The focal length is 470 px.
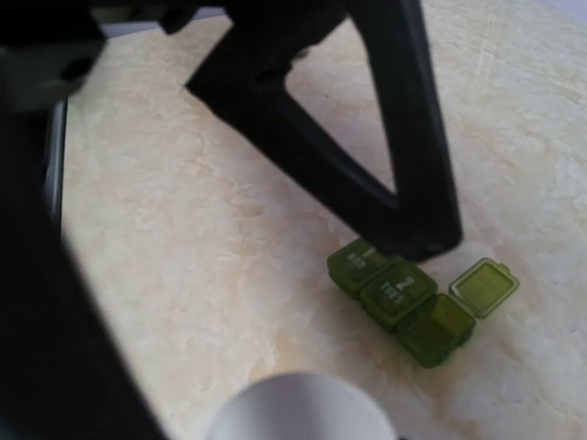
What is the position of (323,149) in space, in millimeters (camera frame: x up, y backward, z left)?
(17, -112, -8)

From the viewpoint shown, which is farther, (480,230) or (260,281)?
(480,230)

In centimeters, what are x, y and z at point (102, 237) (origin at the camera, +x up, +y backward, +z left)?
(-1.3, -32.5, 13.5)

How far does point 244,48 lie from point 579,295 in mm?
277

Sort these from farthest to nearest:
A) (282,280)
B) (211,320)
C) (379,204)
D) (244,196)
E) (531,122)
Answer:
1. (531,122)
2. (244,196)
3. (282,280)
4. (211,320)
5. (379,204)

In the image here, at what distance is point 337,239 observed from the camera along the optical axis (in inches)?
12.52

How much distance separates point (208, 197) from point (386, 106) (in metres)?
0.268

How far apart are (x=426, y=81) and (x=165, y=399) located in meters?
0.217

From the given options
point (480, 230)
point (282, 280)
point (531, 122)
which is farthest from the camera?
point (531, 122)

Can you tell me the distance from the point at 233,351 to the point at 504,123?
0.325 metres

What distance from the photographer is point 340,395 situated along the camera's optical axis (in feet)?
0.216

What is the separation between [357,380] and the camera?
0.807 ft

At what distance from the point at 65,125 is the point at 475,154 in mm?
389

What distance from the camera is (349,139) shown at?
39.7 cm

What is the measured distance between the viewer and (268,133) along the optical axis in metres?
0.116

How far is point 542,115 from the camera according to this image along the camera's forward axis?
0.421m

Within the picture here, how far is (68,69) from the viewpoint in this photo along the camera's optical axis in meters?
0.083

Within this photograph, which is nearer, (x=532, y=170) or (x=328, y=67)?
(x=532, y=170)

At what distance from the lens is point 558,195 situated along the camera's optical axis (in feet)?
1.121

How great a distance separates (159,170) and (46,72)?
0.993ft

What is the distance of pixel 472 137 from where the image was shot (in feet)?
1.302

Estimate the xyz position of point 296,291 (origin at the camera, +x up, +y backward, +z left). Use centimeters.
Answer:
(-4.4, -28.9, -0.5)

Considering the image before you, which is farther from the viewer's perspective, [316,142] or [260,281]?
[260,281]
